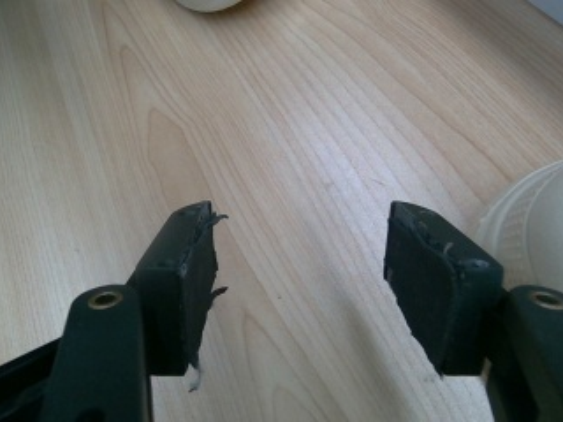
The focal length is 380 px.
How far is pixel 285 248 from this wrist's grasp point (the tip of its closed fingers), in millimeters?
59

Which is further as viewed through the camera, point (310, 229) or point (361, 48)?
point (361, 48)

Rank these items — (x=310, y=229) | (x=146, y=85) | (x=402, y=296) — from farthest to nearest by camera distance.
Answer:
(x=146, y=85) → (x=310, y=229) → (x=402, y=296)

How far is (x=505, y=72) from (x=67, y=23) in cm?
27.1

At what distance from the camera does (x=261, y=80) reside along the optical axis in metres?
0.209

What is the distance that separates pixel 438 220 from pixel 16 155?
0.235 m

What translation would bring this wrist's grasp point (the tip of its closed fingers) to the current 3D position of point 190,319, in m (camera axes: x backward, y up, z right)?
(0.038, -0.015, -0.023)

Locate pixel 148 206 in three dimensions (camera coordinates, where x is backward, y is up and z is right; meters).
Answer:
(-0.191, 0.002, -0.067)

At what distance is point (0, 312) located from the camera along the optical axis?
0.183m

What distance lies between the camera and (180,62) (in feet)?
0.737

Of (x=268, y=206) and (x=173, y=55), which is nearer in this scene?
(x=268, y=206)

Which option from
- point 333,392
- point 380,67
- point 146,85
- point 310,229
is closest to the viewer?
point 333,392

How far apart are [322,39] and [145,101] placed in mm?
107

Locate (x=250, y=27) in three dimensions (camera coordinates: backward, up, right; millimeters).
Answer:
(-226, 109, -18)

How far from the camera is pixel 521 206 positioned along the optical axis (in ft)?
0.384

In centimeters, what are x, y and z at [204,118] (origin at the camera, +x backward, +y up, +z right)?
(-20.6, 5.0, -4.1)

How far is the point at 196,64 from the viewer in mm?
222

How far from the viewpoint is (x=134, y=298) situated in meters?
0.067

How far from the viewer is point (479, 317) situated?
0.239 ft

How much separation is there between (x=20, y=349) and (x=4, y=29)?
0.229 metres

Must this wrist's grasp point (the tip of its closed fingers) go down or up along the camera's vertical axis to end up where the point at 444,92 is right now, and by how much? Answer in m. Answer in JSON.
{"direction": "up", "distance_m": 0.064}

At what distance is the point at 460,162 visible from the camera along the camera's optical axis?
173 mm

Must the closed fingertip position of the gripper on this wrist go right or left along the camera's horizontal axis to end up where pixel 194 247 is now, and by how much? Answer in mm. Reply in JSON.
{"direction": "left", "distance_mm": 23}

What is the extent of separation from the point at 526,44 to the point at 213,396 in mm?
219

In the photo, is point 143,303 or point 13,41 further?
point 13,41

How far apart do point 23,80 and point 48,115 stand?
0.041 meters

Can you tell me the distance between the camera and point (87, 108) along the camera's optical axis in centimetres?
22.3
